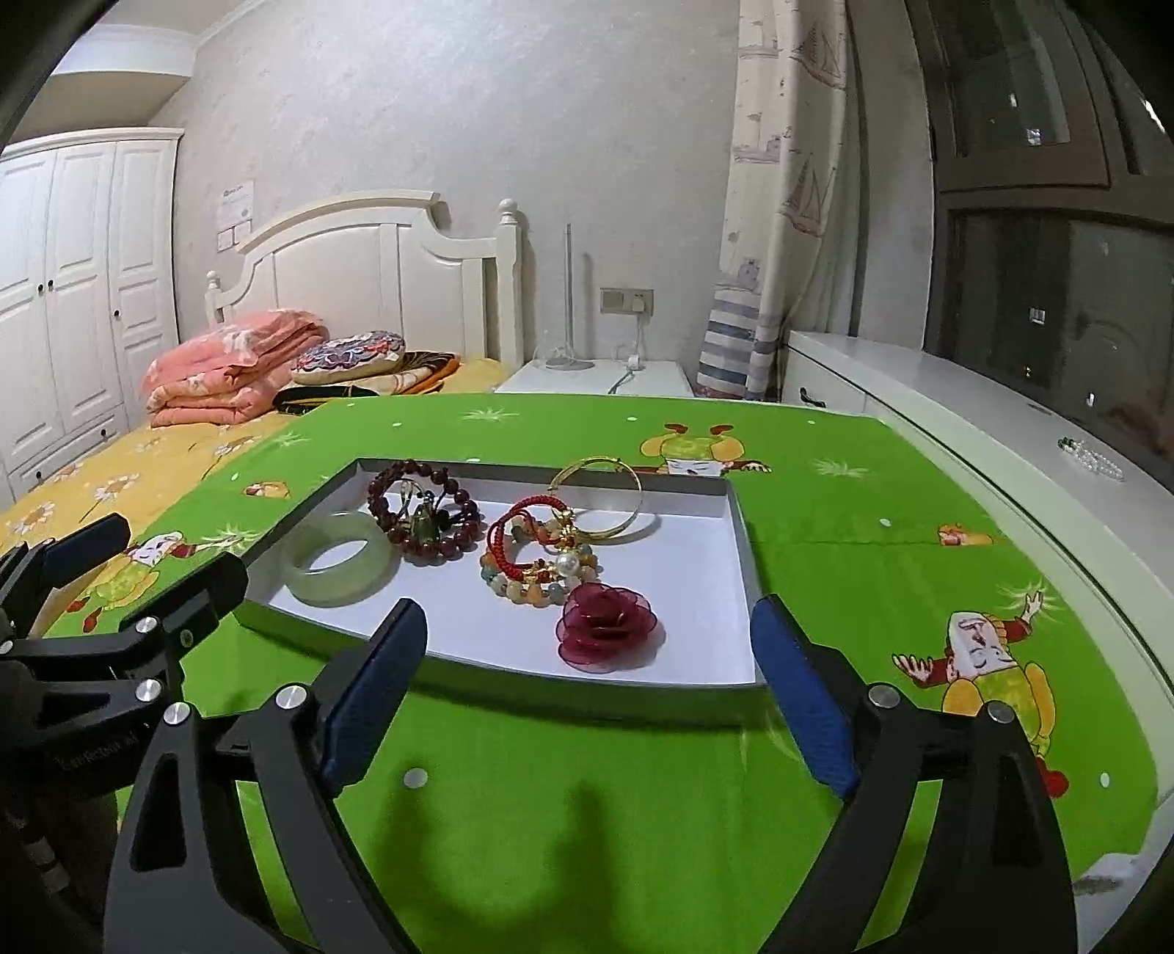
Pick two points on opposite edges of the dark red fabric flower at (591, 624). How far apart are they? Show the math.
Physical size: about 4.0 cm
Edges: (563, 613), (643, 644)
Size in pixels = sqrt((643 - 563)^2 + (644 - 613)^2) = 86 px
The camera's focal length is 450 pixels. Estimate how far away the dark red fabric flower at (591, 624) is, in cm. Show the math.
Depth = focal length * physical size / size in pixels = 450 * 4.0 / 86 = 20.9 cm
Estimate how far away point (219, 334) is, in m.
1.101
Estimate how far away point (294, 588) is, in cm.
22.5
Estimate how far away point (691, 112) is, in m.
1.087
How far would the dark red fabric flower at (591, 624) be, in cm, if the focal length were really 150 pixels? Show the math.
Depth = focal length * physical size / size in pixels = 150 * 4.0 / 86 = 7.0 cm
